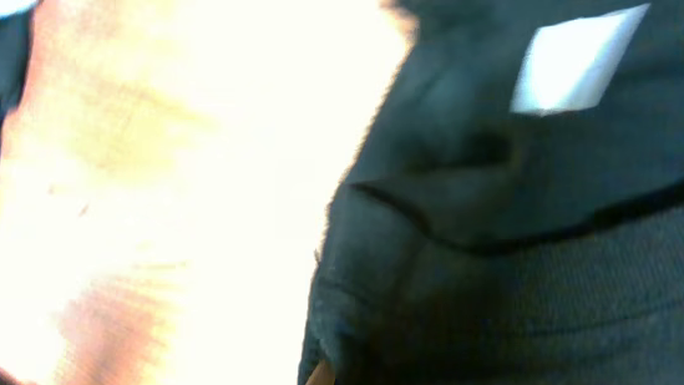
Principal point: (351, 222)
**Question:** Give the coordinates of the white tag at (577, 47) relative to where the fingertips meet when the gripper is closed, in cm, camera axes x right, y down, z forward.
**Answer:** (8.2, -9.8, 5.0)

